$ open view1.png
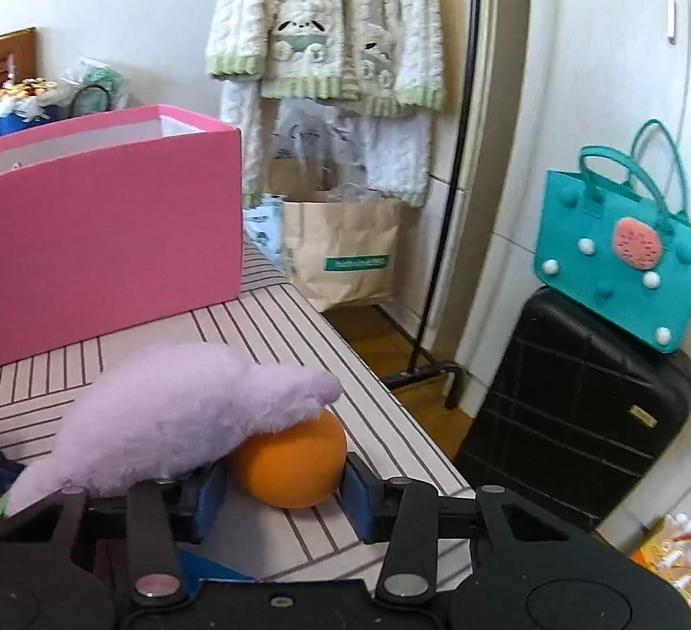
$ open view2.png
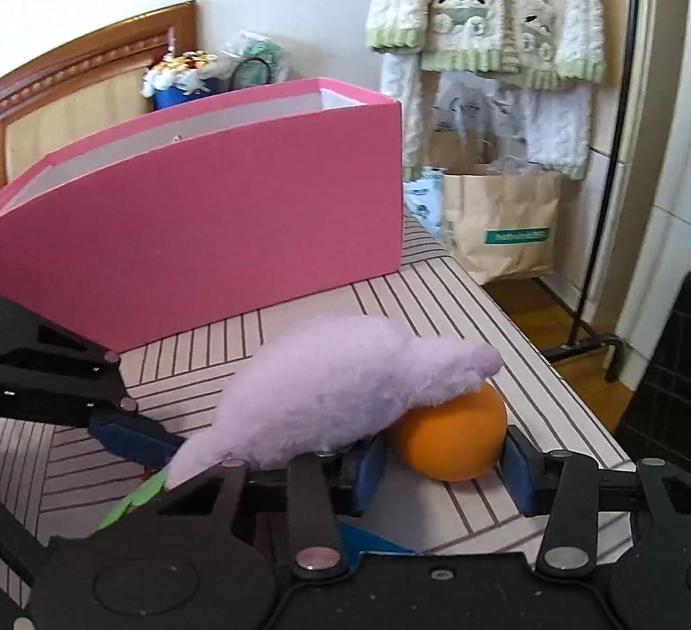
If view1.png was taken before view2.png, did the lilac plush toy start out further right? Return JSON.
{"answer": "no"}
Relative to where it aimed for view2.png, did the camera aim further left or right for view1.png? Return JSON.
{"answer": "right"}
